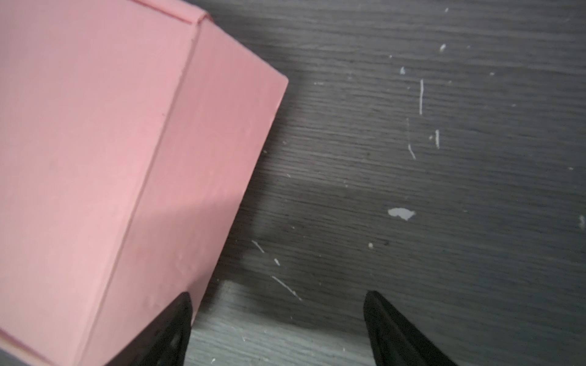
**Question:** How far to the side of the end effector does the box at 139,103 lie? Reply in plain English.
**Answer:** To be in line with the box at 139,103, the fingertips should slide 0.052 metres left.

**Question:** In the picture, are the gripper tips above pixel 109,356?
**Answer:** Yes.

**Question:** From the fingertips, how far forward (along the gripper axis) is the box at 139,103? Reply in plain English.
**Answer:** Measured along the approach axis, the fingertips are short of the box at 139,103 by 0.021 metres.

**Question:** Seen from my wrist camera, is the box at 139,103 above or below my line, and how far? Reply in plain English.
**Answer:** In the eye-in-hand camera, the up/down gap between the gripper's aim and the box at 139,103 is 0.078 metres up.

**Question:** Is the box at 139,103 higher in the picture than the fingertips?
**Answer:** Yes.

